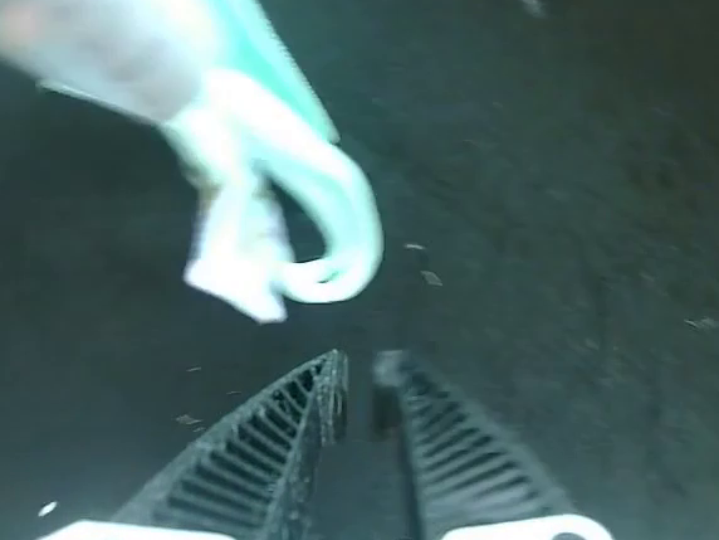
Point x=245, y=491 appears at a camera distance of 90mm.
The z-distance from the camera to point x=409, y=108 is 233mm.
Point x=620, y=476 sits 192mm from the camera.
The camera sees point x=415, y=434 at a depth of 102mm.
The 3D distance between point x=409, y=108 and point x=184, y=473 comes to 179mm.
